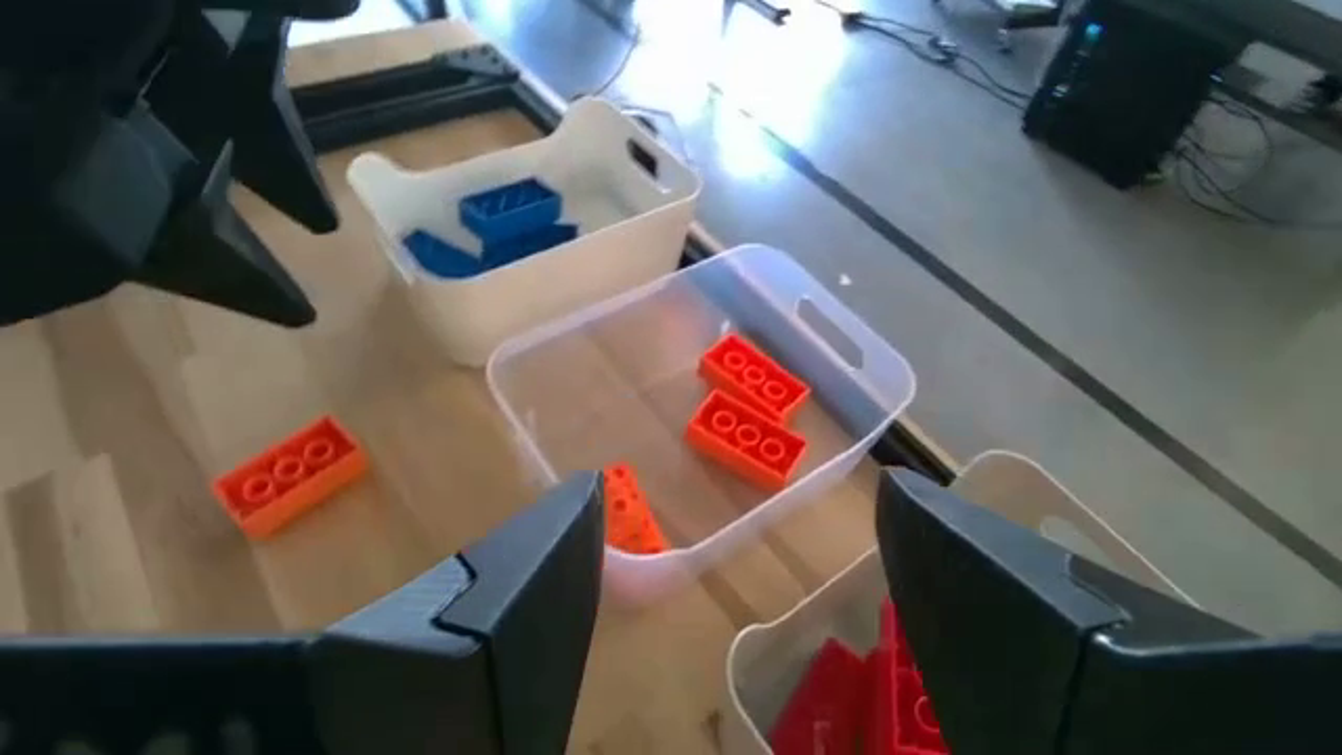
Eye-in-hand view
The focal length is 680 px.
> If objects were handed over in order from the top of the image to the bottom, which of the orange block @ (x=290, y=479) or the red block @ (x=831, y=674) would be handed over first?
the orange block
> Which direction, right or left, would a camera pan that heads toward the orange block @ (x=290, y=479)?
left
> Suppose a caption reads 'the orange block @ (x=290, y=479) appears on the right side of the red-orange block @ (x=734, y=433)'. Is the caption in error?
yes
